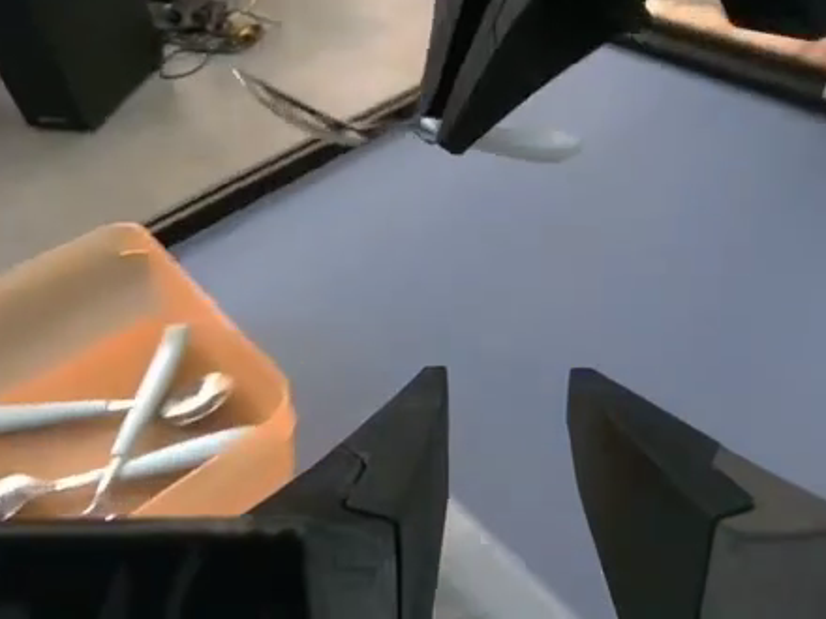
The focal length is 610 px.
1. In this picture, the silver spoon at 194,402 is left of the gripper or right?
left
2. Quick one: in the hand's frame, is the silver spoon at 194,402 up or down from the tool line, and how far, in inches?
down: 4.6
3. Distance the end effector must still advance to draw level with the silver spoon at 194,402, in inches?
7.7
